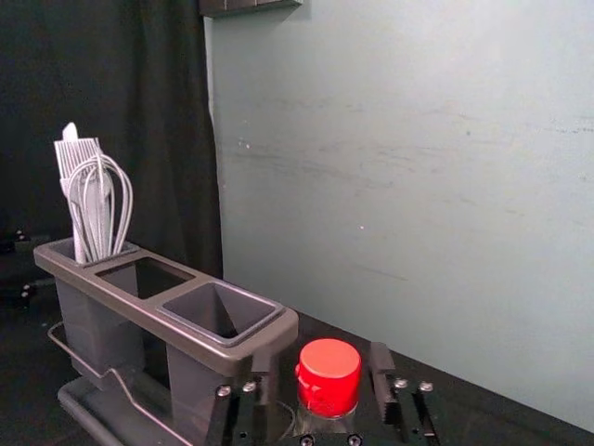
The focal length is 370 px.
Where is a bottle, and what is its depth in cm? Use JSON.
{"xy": [329, 367], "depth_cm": 16.6}
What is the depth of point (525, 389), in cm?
65.6
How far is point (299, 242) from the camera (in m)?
0.875
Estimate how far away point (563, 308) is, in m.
0.589
